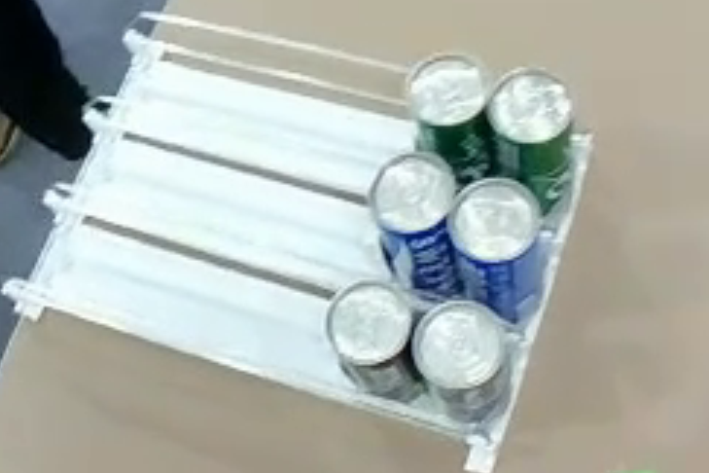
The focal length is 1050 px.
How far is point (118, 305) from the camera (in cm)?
77.1
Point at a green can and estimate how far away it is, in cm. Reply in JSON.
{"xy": [529, 106], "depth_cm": 62.0}
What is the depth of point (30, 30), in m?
1.479
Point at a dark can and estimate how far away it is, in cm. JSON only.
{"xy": [497, 211], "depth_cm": 59.7}
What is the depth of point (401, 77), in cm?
80.9
